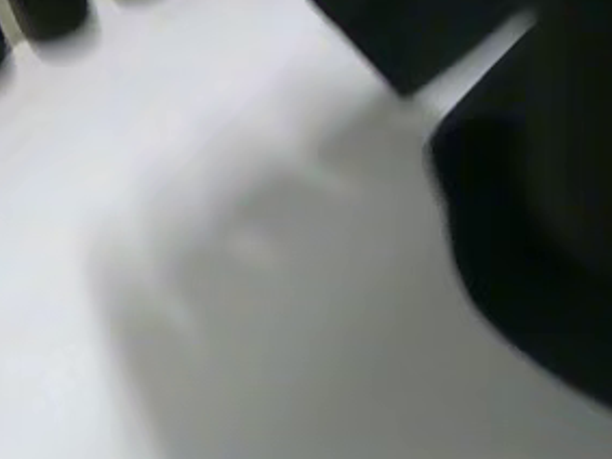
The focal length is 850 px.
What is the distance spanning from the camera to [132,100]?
38.3 centimetres

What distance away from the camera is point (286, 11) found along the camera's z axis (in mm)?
362

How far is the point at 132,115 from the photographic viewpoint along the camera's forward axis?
372 mm

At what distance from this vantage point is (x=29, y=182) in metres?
0.38

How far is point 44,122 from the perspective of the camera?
423mm
